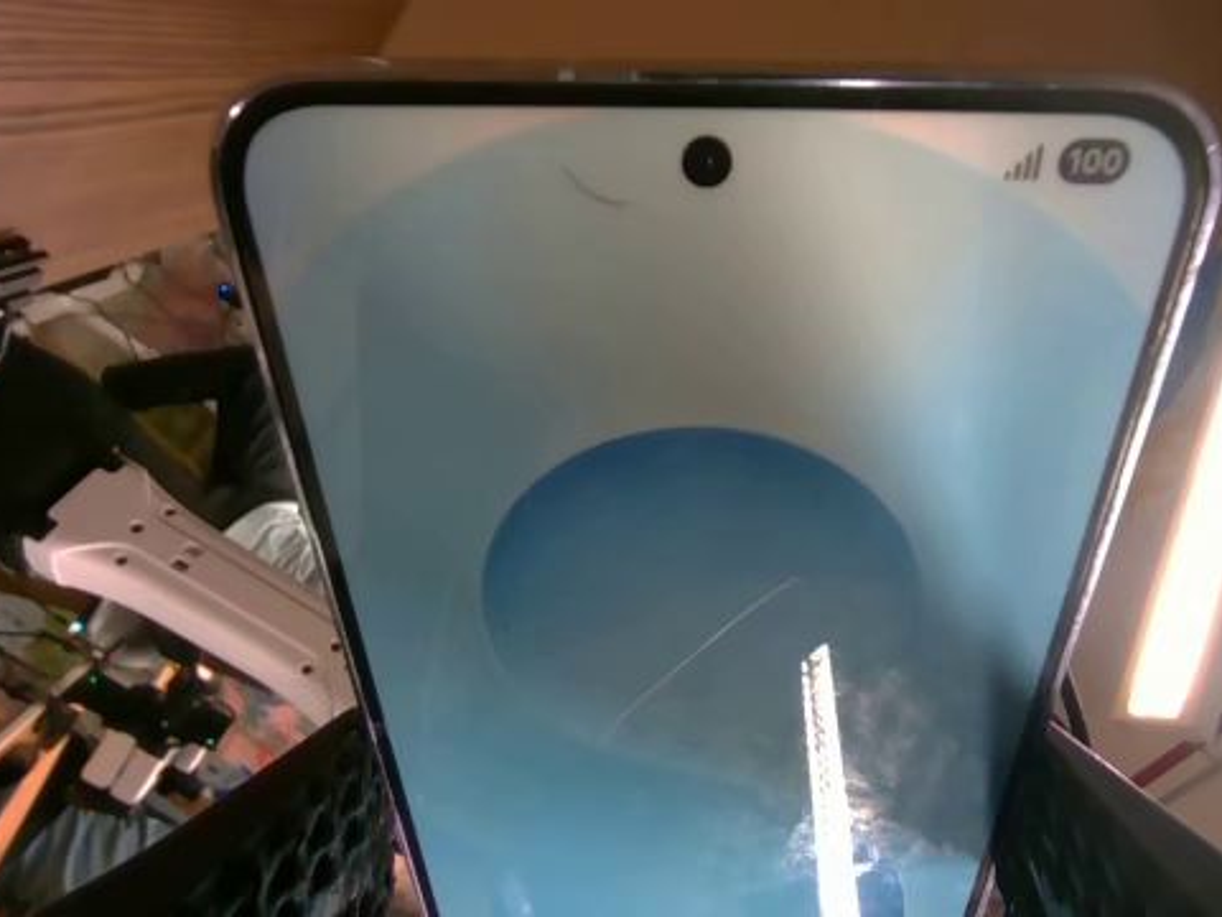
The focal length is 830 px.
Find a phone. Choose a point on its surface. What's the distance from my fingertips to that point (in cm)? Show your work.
Where the fingertips would meet: at (690, 752), depth: about 9.5 cm
Phone: at (716, 334), depth: about 6.4 cm
Ahead = object depth - fingertip depth = 6.4 - 9.5 = -3.1 cm
Right of the fingertips: about 0.2 cm
Down from the fingertips: about -4.3 cm
Distance = sqrt(ahead^2 + right^2 + down^2) = sqrt((-3.1)^2 + 0.2^2 + (-4.3)^2) = 5.3 cm
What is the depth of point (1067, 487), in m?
0.069
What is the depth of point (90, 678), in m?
1.448
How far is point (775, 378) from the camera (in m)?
0.065
